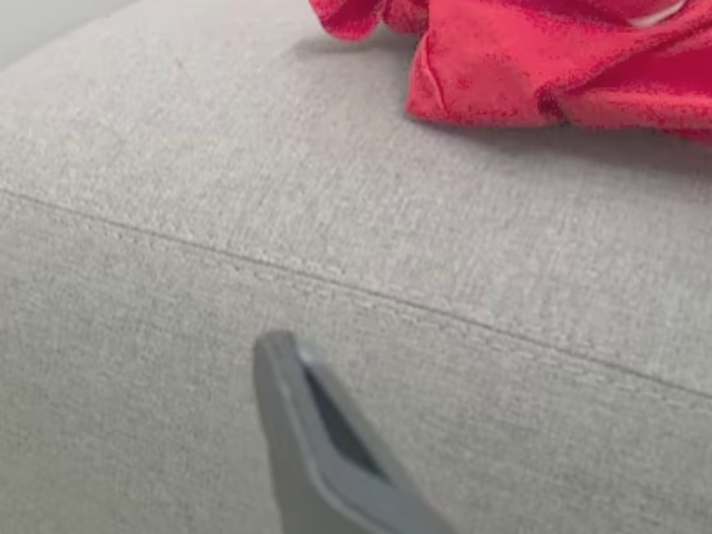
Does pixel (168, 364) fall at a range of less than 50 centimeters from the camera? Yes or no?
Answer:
Yes.
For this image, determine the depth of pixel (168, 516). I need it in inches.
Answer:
12.4 inches.
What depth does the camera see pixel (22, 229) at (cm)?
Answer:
Pixel (22, 229) sits about 31.9 centimeters away.
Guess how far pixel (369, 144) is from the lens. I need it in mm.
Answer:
About 336 millimeters from the camera.
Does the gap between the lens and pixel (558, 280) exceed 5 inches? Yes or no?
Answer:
Yes.
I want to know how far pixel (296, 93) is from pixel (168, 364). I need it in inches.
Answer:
Roughly 5.0 inches in a straight line.
